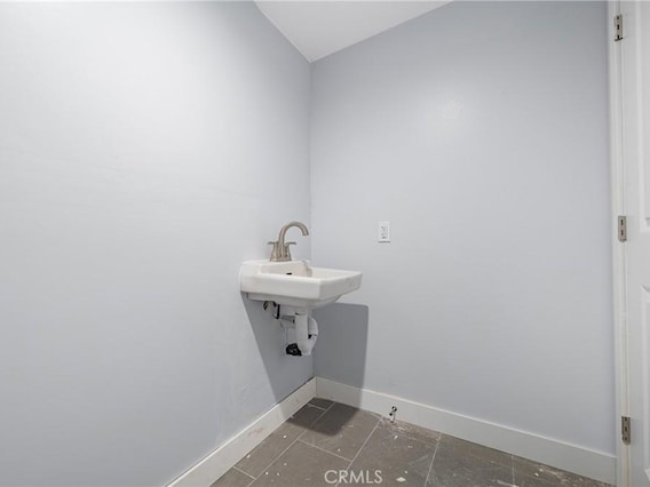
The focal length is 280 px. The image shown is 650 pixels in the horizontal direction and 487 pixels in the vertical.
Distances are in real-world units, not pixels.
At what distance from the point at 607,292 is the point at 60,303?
189 centimetres

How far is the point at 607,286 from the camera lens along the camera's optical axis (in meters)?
1.16

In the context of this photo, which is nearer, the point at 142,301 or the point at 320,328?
the point at 142,301

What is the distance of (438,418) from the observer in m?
1.47

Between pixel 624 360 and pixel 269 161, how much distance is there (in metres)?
1.71

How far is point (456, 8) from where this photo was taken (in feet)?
4.72

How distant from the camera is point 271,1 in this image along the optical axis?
1410 millimetres

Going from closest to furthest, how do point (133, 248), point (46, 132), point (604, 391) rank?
point (46, 132) < point (133, 248) < point (604, 391)

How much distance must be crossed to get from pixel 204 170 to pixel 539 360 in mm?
1662

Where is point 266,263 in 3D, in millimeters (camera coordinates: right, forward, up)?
(-290, 1359, -97)

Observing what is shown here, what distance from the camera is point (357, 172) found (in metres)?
1.68

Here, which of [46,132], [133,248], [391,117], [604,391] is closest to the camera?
[46,132]

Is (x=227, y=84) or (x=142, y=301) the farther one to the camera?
(x=227, y=84)

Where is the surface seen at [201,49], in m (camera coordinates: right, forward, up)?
(-0.51, 1.15, 0.80)

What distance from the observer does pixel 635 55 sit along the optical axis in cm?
96

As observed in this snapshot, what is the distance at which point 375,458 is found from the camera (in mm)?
1267

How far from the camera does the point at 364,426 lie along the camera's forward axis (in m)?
1.50

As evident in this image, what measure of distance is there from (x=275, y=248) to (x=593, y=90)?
1.52 metres

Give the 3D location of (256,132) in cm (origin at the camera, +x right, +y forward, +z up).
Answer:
(-35, 143, 57)

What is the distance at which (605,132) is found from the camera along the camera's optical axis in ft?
3.79

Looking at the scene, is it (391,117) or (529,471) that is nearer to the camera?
(529,471)

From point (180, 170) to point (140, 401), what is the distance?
2.70 ft

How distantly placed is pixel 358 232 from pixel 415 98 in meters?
0.78
